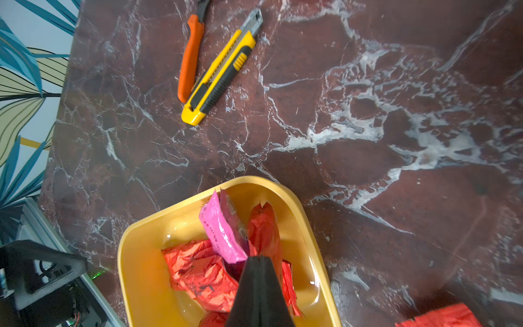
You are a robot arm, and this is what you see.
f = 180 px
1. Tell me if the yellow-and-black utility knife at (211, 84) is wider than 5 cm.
No
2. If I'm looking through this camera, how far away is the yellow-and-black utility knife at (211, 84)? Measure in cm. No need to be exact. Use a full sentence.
The yellow-and-black utility knife at (211, 84) is at a depth of 23 cm.
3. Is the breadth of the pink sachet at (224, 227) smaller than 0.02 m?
No
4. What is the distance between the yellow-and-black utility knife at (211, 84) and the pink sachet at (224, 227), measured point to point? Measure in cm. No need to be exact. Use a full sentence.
The estimated distance from the pink sachet at (224, 227) to the yellow-and-black utility knife at (211, 84) is 17 cm.
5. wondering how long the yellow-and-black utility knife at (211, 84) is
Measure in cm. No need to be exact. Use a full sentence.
Lengthwise, the yellow-and-black utility knife at (211, 84) comes in at around 15 cm.
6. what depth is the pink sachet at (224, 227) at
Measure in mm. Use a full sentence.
The camera sees the pink sachet at (224, 227) at a depth of 150 mm.
